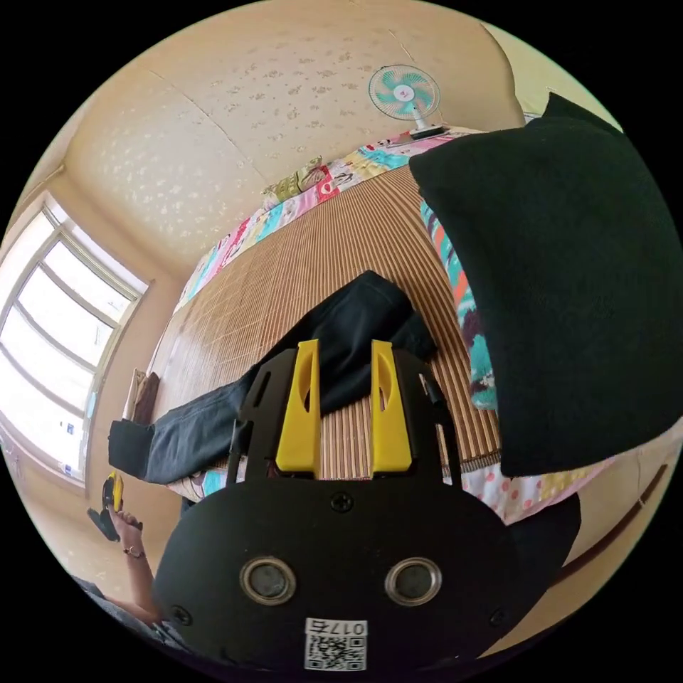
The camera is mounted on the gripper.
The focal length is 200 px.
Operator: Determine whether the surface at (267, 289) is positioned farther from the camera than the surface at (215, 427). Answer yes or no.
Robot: yes
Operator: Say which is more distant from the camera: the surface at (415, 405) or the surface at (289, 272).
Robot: the surface at (289, 272)
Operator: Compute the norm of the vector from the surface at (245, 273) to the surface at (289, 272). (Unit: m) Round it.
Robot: about 0.26 m
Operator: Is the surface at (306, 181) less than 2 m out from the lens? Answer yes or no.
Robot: yes
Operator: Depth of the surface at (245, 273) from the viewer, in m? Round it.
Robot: about 0.60 m
